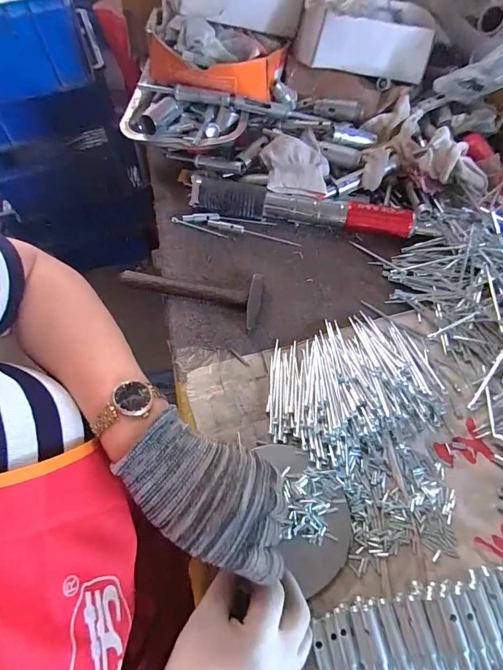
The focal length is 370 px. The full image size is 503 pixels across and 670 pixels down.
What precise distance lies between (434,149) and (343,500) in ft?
1.408

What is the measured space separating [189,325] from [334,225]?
24.1cm

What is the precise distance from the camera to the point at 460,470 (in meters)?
0.375

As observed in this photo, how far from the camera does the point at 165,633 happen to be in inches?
13.19

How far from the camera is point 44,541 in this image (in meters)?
0.216

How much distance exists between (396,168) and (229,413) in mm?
404

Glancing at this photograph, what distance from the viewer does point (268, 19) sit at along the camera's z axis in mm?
495

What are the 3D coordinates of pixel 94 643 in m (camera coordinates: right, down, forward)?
(-0.096, 0.189, 0.224)

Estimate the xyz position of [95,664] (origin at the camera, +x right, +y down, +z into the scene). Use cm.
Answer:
(-9.4, 19.8, 21.9)

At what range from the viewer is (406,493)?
0.362 metres

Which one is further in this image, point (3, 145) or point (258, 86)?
point (3, 145)

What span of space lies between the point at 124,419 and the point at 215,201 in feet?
1.105

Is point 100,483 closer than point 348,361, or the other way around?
point 100,483

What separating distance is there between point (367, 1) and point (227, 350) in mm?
472

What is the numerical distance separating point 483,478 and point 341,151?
0.428 m

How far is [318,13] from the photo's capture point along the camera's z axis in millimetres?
454

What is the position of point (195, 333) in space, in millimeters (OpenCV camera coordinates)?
(-65, -2, 423)

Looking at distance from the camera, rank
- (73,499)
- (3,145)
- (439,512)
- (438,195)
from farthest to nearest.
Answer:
1. (3,145)
2. (438,195)
3. (439,512)
4. (73,499)

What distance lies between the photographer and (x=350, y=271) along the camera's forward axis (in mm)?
486

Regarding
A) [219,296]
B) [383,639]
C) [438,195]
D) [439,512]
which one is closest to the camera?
[383,639]

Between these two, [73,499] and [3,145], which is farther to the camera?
[3,145]

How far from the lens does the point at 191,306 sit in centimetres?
43.8

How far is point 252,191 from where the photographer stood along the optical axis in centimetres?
48.3
